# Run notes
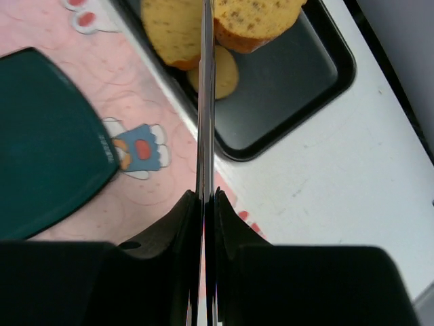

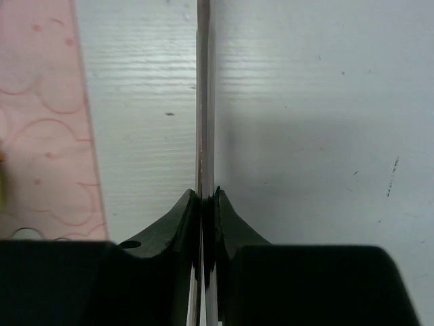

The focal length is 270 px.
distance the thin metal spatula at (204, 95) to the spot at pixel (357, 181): 10.9 centimetres
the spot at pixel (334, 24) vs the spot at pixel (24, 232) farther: the spot at pixel (24, 232)
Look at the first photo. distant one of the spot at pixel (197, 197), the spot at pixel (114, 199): the spot at pixel (114, 199)
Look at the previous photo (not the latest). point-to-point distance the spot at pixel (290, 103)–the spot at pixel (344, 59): 10.3 centimetres
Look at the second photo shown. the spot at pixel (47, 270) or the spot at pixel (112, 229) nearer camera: the spot at pixel (47, 270)
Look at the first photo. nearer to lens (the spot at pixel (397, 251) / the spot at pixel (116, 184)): the spot at pixel (116, 184)
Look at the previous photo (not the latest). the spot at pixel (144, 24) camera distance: 33.2 centimetres
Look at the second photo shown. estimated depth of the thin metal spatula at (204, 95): 15.9 centimetres
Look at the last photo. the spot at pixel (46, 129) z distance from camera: 16.9 centimetres
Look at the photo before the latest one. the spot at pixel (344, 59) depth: 38.4 centimetres
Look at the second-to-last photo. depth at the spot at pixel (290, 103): 38.4 centimetres
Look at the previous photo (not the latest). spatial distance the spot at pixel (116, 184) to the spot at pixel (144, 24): 20.5 centimetres
